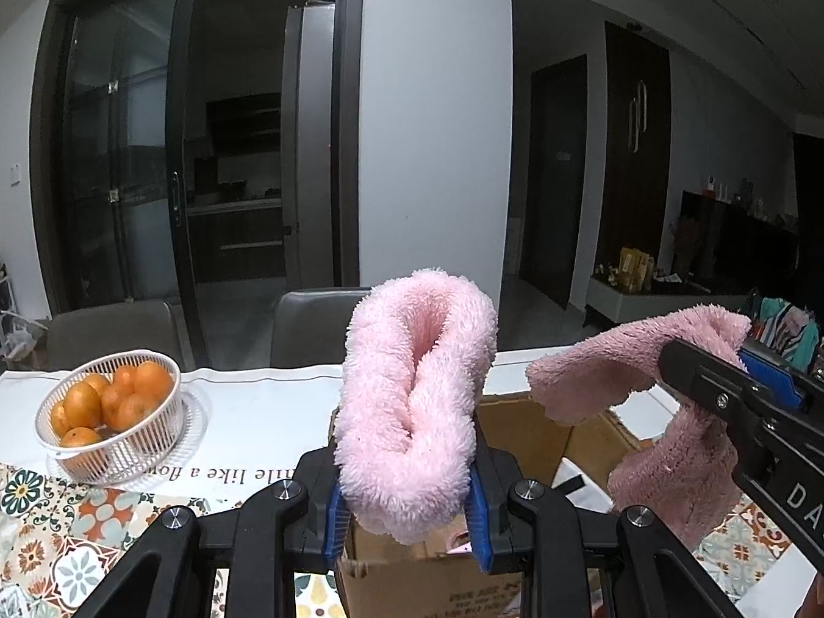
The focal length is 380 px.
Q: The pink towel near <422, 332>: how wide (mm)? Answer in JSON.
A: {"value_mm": 35}
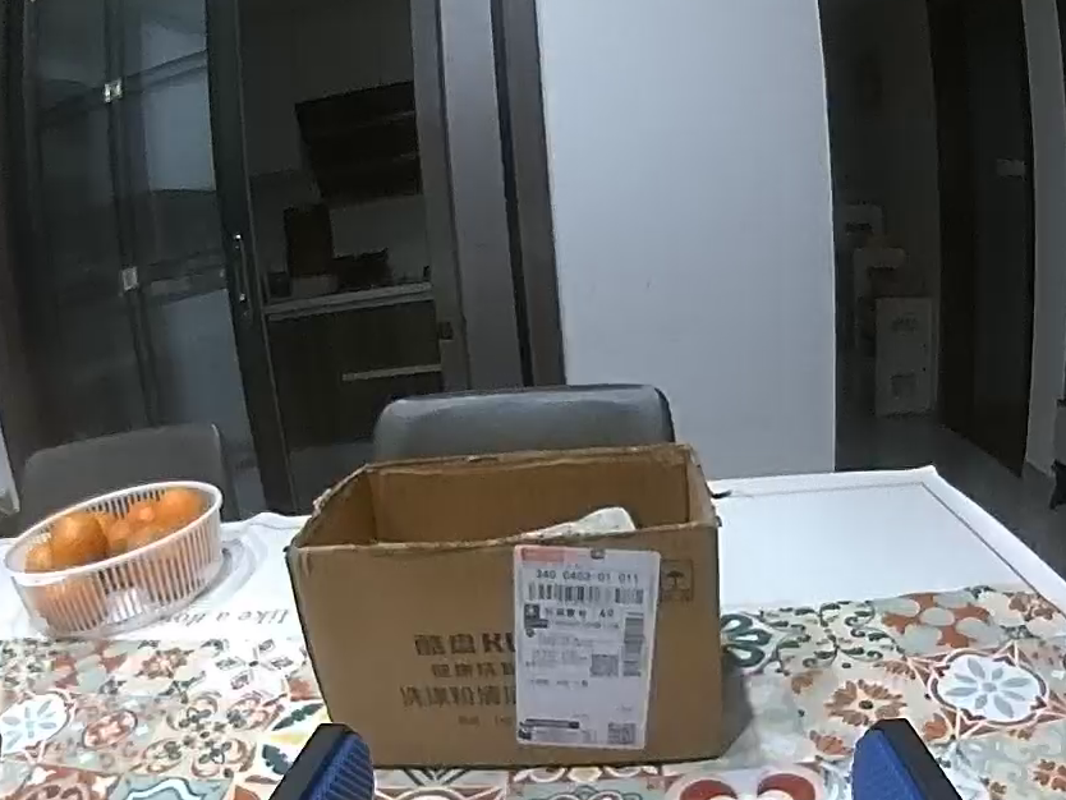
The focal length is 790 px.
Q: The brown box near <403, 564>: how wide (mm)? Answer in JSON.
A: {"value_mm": 225}
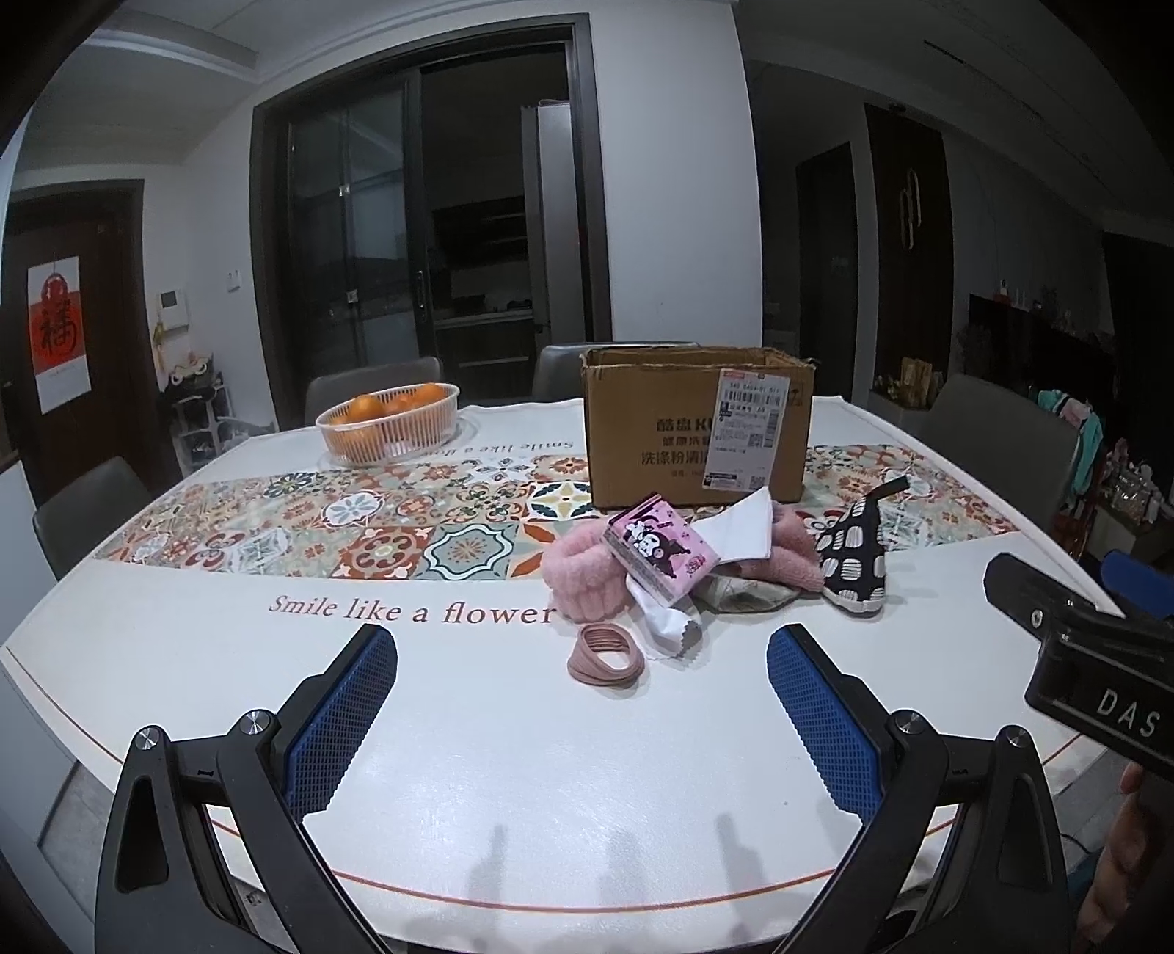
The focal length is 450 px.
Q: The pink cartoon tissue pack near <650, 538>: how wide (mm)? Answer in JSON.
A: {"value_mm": 70}
